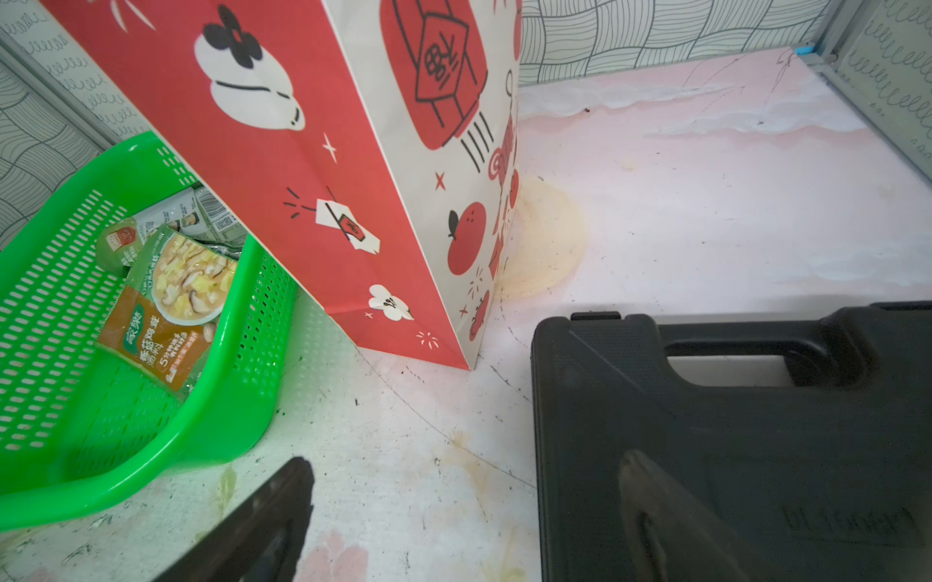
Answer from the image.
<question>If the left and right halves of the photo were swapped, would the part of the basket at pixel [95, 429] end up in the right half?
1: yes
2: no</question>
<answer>1</answer>
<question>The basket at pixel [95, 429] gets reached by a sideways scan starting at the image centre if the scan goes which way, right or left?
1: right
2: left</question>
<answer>2</answer>
